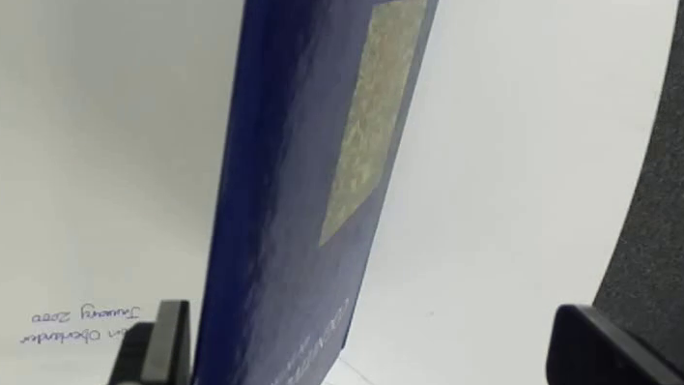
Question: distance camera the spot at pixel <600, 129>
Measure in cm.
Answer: approx. 39.2cm

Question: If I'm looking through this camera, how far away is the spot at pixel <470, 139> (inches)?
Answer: approx. 14.1in

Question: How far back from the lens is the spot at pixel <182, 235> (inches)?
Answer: approx. 10.9in

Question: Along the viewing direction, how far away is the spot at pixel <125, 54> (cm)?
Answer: approx. 23.5cm

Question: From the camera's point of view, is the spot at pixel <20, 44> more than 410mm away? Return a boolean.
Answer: false

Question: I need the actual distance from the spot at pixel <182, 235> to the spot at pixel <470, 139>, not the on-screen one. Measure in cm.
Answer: approx. 16.3cm

